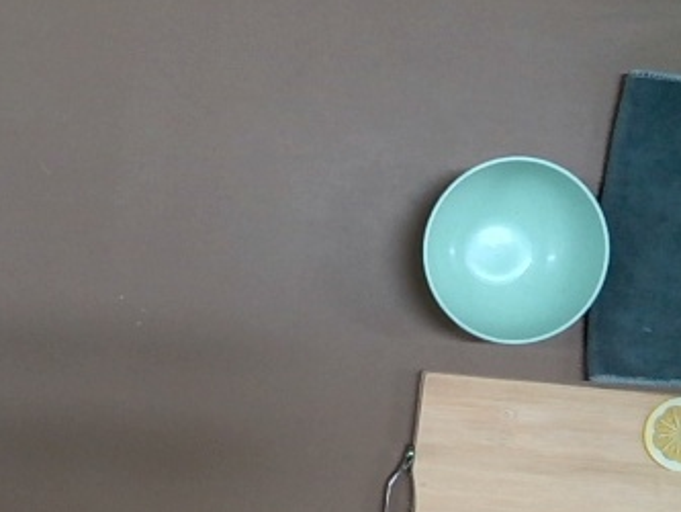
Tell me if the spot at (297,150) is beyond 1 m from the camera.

no

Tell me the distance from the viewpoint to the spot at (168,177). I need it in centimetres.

61.1 cm

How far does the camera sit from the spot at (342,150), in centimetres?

62.0 cm

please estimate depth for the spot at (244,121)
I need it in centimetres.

61.4 cm

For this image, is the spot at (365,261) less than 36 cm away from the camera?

no

